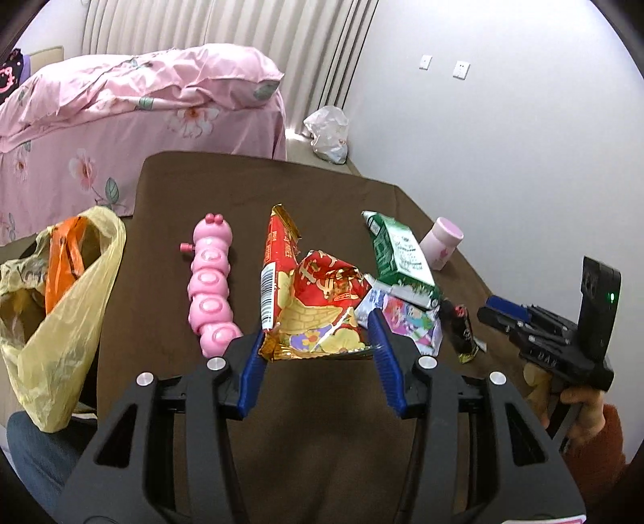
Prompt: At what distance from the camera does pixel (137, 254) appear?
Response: 187 mm

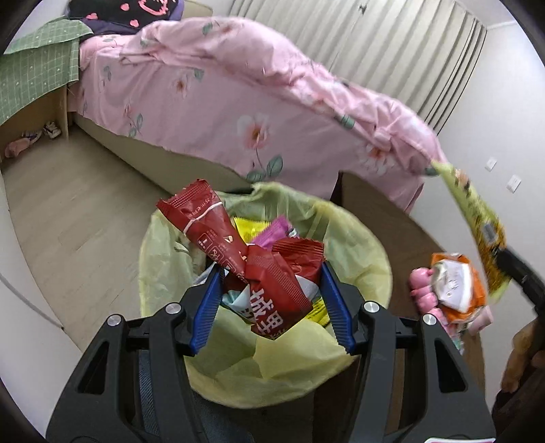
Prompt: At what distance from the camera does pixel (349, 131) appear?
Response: 447 mm

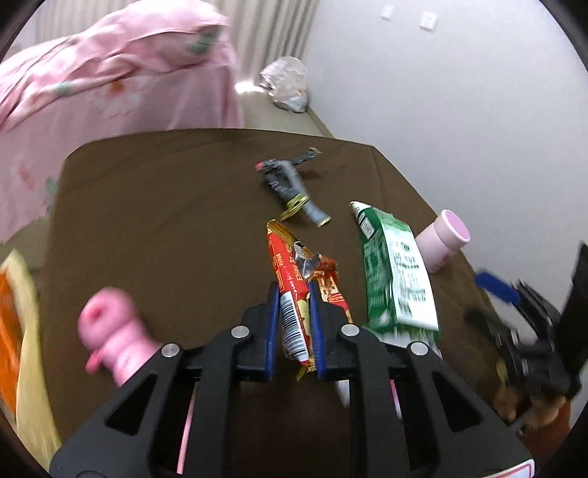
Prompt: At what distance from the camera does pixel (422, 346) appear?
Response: 63 mm

